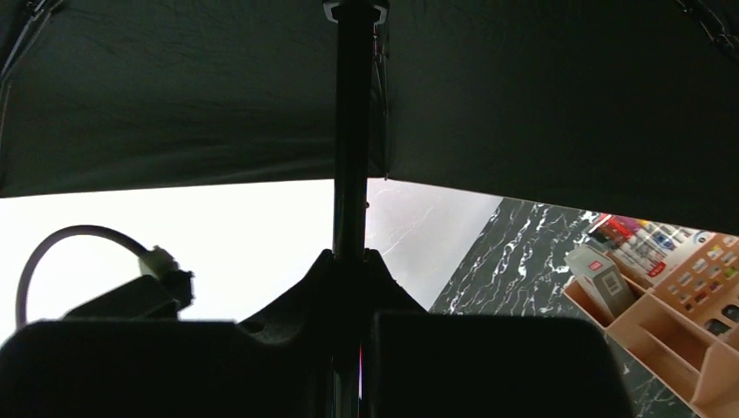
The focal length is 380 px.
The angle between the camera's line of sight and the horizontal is 19°.
